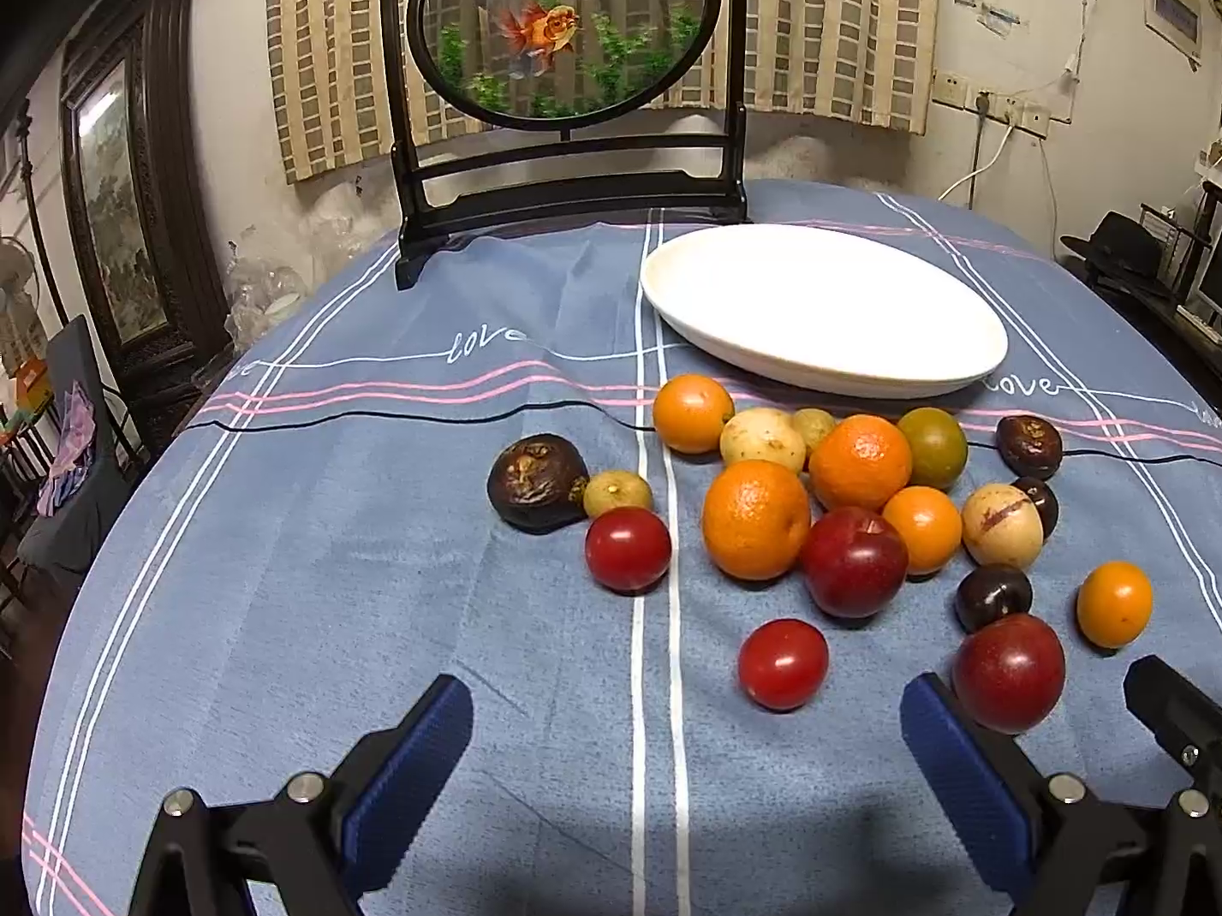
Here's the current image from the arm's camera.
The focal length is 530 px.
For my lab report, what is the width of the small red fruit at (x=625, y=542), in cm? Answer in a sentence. Side to side, the width of the small red fruit at (x=625, y=542) is about 3.1 centimetres.
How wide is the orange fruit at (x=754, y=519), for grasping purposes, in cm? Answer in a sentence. The physical width of the orange fruit at (x=754, y=519) comes out to 4.1 centimetres.
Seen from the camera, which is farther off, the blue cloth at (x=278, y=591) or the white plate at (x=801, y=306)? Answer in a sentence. As for the blue cloth at (x=278, y=591) and the white plate at (x=801, y=306), the farther away is the white plate.
